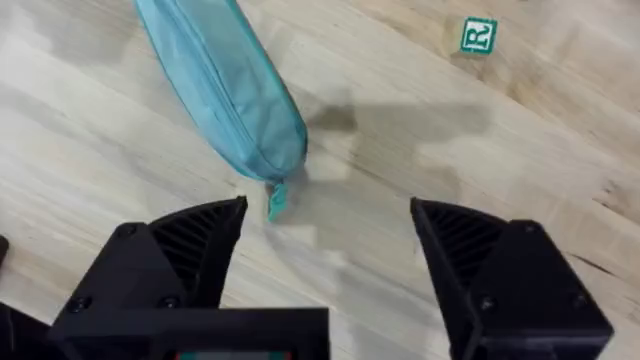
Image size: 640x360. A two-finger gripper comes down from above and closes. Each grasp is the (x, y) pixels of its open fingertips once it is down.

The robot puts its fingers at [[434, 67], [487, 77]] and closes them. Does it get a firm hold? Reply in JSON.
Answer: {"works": false, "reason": "slips"}

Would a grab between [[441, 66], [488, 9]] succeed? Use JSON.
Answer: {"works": true}

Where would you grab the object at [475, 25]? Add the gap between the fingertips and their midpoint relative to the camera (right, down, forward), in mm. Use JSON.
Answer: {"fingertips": [[467, 0], [471, 78]], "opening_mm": 72, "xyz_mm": [138, -128, 346]}

